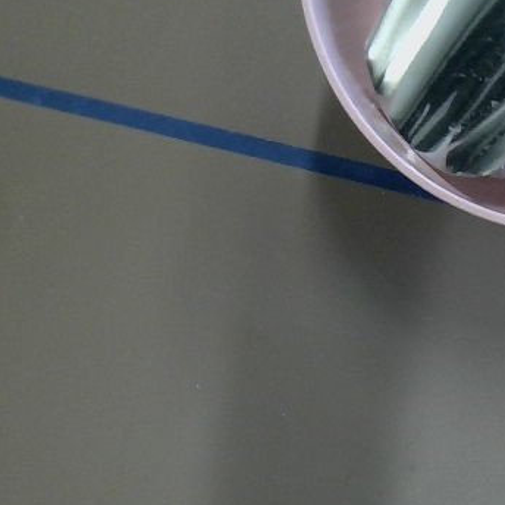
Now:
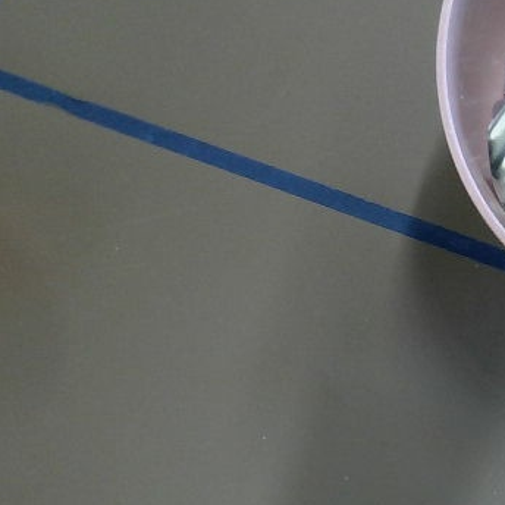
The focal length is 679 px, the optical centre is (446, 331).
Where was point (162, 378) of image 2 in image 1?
[87, 340]
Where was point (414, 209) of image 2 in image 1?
[315, 143]
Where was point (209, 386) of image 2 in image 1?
[135, 343]
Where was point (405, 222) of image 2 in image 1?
[308, 157]
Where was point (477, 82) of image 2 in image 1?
[352, 3]
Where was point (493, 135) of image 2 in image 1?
[372, 54]
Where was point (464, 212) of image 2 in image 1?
[365, 140]
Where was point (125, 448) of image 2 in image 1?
[61, 414]
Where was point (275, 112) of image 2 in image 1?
[162, 59]
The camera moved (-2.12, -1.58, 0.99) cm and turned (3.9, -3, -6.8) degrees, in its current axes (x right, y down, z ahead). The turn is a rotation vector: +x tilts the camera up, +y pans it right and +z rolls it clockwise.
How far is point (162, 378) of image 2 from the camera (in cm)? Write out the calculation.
Match in image 1: (87, 340)
Lens distortion: small
Without the rotation = (87, 340) rotated by (-3.9, 3, 6.8) degrees = (130, 346)
Disparity in x = 130 - 162 = -32 px
Pixels from centre = 130 - 446 = -316 px
Depth = (focal length * move right - pixels from centre * move ahead) / disparity = (679 * (-2.12) - (-316) * 0.99) / (-32) = (-1439.48 - (-312.84)) / (-32) = -1126.64 / (-32) = 35.2 cm
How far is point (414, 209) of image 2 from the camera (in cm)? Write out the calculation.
Match in image 1: (315, 143)
Lens distortion: small
Without the rotation = (315, 143) rotated by (-3.9, 3, 6.8) degrees = (373, 181)
Disparity in x = 373 - 414 = -41 px
Pixels from centre = 373 - 446 = -73 px
Depth = (focal length * move right - pixels from centre * move ahead) / disparity = (679 * (-2.12) - (-73) * 0.99) / (-41) = (-1439.48 - (-72.27)) / (-41) = -1367.21 / (-41) = 33.3 cm
